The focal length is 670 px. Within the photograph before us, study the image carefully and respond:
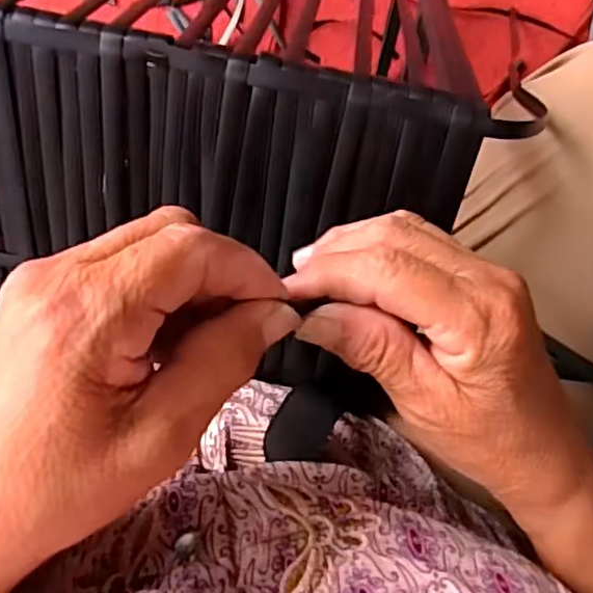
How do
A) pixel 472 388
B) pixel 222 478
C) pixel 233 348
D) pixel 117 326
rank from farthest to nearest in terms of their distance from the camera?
1. pixel 222 478
2. pixel 472 388
3. pixel 233 348
4. pixel 117 326

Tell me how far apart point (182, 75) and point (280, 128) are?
0.048 m

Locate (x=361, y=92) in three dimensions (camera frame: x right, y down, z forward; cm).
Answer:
(2.8, -8.8, 28.1)

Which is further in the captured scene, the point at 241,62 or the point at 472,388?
the point at 241,62

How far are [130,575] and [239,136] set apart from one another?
0.184 metres

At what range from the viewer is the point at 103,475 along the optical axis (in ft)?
0.644

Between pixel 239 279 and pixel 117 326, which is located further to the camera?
pixel 239 279

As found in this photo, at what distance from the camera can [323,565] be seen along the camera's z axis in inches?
10.10

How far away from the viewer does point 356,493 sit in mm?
290

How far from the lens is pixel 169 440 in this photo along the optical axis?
20.1cm

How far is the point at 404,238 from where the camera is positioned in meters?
0.249

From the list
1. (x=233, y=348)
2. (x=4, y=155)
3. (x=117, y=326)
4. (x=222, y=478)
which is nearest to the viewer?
(x=117, y=326)

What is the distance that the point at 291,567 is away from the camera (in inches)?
10.14

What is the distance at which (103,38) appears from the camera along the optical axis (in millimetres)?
279

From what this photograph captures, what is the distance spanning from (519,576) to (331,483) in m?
0.083

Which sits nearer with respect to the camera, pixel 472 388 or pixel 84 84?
pixel 472 388

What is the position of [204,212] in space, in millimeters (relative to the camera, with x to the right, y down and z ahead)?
(-44, -42, 324)

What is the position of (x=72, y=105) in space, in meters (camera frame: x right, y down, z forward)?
(-0.100, -0.086, 0.299)

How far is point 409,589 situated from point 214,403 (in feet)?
0.327

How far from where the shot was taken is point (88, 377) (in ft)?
0.607

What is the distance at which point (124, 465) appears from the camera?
0.647 feet

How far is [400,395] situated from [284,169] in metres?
0.122

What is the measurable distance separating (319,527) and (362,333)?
0.081 metres
